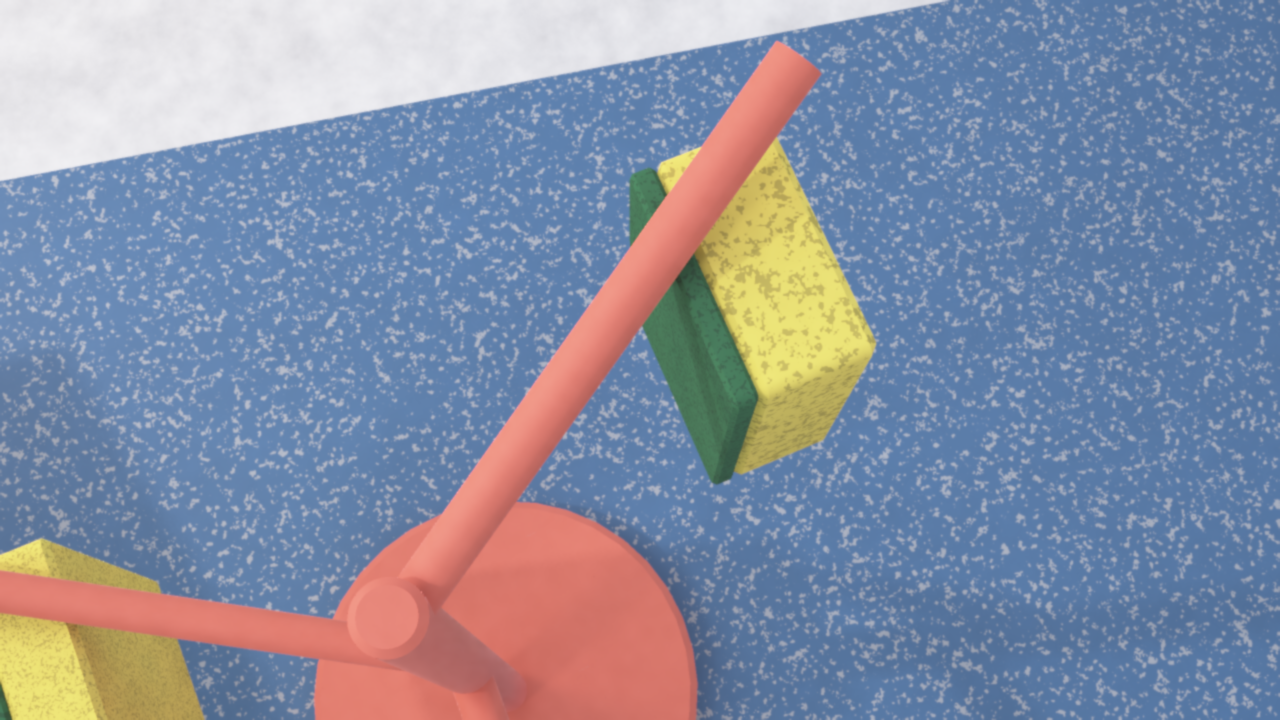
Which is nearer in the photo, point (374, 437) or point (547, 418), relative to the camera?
point (547, 418)

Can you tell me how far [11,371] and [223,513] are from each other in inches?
4.55

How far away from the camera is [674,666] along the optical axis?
0.60 m

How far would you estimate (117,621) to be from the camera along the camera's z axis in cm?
40.8

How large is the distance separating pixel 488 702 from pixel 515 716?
152 mm

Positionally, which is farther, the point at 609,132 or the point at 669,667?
the point at 609,132

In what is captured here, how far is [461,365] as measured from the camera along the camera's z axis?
65.0 centimetres

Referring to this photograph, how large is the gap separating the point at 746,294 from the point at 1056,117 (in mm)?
415

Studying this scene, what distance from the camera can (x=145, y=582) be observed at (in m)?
0.50

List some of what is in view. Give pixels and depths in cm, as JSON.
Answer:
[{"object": "sponge", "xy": [754, 321], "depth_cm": 31.5}]

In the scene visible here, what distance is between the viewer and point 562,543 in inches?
24.22

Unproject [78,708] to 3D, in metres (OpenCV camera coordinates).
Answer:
(-0.154, 0.096, 0.408)

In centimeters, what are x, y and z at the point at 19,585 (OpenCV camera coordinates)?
(-17.0, 6.2, 40.6)

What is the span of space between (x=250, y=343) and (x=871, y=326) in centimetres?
27.3

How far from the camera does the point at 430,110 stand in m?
0.68

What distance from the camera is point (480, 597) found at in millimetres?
609

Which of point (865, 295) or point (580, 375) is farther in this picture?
point (865, 295)

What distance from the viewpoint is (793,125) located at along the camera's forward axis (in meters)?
0.68
